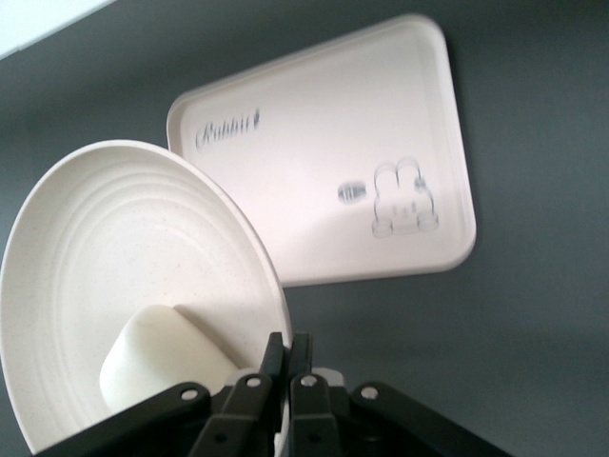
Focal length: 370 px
Is point (105, 253) nearer to the point the photo was taken from than point (497, 118)? Write 1 for yes and 0 for no. 1
In terms of distance to the camera, which is greater: the tray at (333, 171) or the bun at (157, 367)? The tray
Identify whichever of point (470, 224) and point (29, 303) lies farther from the camera. Point (470, 224)
From where this photo was taken, how far away is the plate at (125, 238)? 195 mm
depth of point (82, 372) 211 mm
Point (190, 36) is how far from the camera? 412 mm
